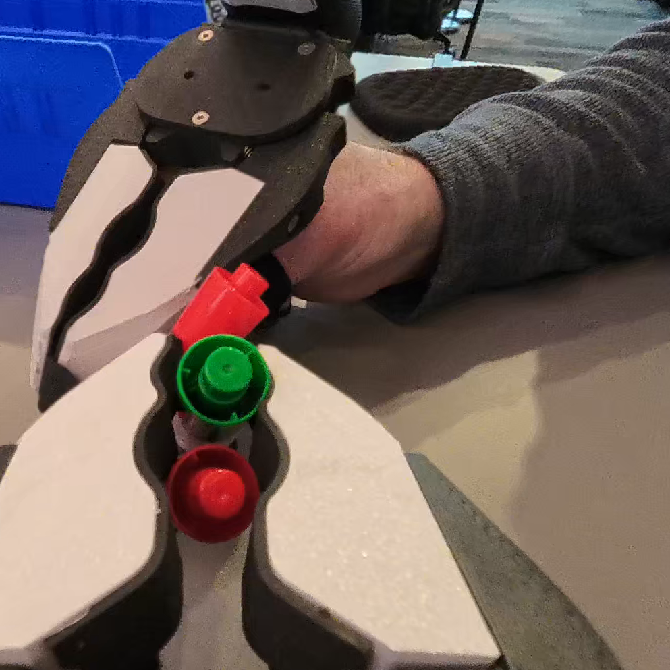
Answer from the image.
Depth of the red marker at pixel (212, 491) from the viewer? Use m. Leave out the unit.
0.103
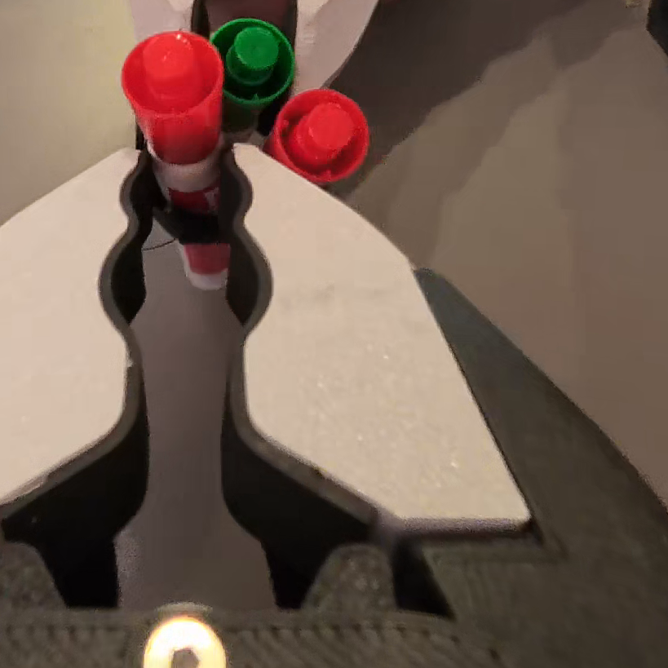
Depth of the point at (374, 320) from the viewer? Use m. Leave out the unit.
0.089
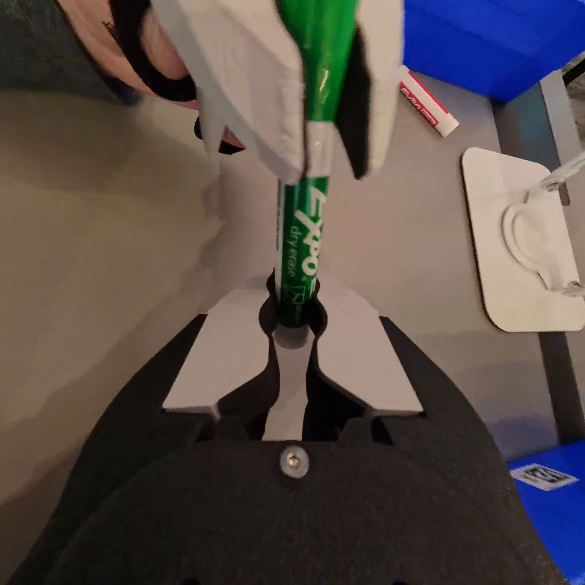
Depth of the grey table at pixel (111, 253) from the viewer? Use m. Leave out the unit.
0.176
